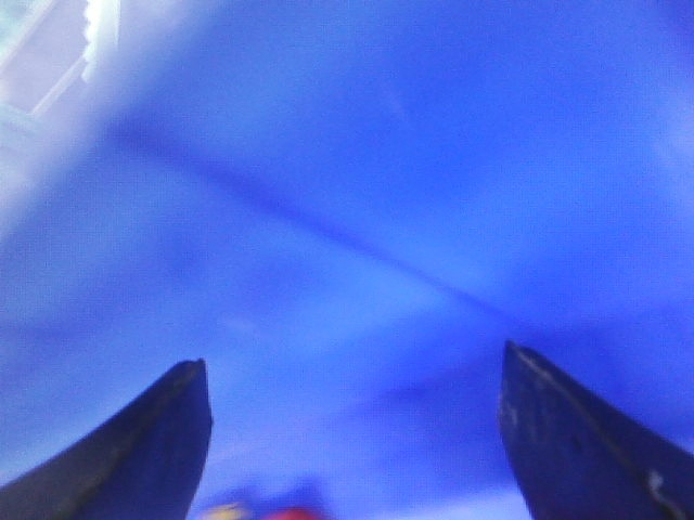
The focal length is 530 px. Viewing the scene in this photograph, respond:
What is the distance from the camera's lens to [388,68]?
0.426 ft

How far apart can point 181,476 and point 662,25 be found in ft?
0.426

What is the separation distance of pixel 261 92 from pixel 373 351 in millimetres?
91

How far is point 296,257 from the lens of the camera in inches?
6.27

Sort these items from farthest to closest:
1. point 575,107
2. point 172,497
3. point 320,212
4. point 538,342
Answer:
1. point 538,342
2. point 320,212
3. point 575,107
4. point 172,497

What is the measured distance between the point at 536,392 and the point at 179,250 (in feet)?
0.386

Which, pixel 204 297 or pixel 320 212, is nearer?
pixel 320 212

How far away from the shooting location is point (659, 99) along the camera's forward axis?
0.117m

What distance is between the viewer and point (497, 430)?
0.197 metres

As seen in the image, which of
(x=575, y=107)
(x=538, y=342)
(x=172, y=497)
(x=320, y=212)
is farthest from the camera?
(x=538, y=342)

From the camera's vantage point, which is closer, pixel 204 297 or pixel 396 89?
pixel 396 89

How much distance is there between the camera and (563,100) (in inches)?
4.78

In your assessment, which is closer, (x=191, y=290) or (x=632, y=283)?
(x=632, y=283)

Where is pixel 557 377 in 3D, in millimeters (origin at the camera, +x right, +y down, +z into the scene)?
(39, 23, 97)

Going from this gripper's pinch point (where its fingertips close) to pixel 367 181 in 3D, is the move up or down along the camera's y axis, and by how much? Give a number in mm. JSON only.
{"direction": "up", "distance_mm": 50}

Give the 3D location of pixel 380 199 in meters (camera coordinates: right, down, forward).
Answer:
(0.010, -0.013, 0.144)

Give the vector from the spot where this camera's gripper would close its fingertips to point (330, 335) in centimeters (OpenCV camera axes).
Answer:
(-0.7, -0.3, 5.9)

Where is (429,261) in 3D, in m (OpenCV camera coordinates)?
(0.024, 0.004, 0.152)

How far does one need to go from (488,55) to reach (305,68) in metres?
0.045

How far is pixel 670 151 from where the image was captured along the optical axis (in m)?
0.123

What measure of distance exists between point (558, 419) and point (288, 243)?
9.2 cm

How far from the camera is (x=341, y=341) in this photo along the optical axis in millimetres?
177

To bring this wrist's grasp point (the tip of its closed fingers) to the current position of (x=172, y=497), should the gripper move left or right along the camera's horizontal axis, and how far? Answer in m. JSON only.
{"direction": "left", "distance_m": 0.033}

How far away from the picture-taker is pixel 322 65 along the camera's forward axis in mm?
135

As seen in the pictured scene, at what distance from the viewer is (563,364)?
0.176m

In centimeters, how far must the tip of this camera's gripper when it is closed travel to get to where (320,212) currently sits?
5.5

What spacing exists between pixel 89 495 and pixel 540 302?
129mm
